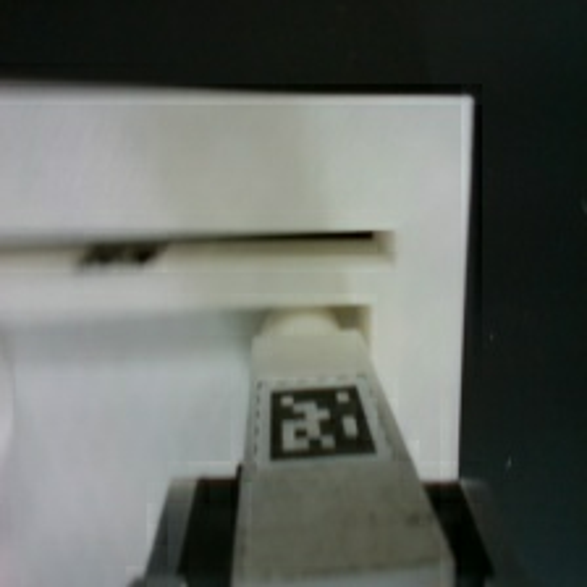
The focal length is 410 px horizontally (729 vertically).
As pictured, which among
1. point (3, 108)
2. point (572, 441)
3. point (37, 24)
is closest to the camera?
point (3, 108)

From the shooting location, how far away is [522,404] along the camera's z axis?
15.5 cm

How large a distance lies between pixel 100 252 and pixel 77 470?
5.4 cm

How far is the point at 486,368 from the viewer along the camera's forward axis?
6.02 inches

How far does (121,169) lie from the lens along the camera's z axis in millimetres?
111

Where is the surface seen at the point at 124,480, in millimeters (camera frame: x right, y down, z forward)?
(-62, 39, 148)

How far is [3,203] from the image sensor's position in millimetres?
111

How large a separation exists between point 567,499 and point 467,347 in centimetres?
5.5

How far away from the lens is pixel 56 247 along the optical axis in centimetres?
11.7

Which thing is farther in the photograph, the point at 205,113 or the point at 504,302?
the point at 504,302

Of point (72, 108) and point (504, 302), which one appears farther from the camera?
point (504, 302)

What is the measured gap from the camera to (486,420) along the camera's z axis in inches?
6.11

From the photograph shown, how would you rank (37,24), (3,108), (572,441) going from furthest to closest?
(572,441) > (37,24) > (3,108)

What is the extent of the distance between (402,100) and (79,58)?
101 millimetres

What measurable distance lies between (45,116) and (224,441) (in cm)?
7.9

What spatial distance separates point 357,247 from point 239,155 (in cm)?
3.7

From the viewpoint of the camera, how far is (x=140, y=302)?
0.381ft

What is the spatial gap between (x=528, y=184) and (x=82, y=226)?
143 mm

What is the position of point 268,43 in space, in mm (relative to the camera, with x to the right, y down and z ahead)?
(-10, -45, 136)

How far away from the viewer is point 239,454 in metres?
0.149

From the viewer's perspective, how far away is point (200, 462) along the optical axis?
149 mm

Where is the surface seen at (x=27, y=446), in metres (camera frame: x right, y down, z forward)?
(-0.094, 0.031, 0.145)

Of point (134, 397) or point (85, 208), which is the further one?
point (134, 397)
